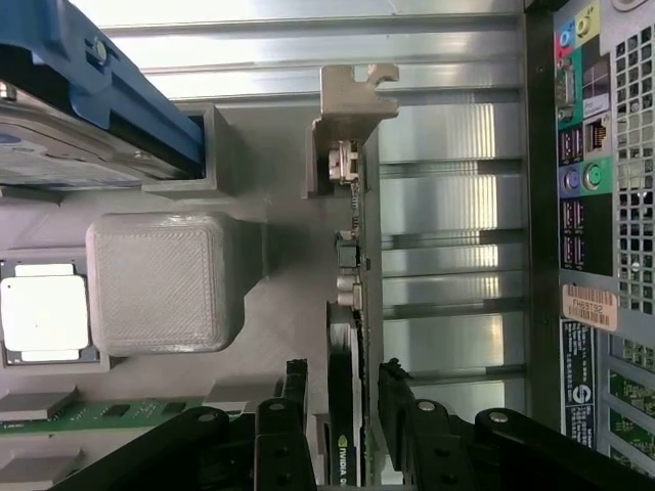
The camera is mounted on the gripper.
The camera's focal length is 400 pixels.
Operator: Distance of point 539,174 from camera < 10 centimeters?
Robot: no
Operator: How far off is the gpu from whoever took this picture? Use cm. Just the number.
Robot: 14.4
Operator: What's the length of the vector from point 364,60 to point 513,309? Use cm. Just the number.
Robot: 16.3
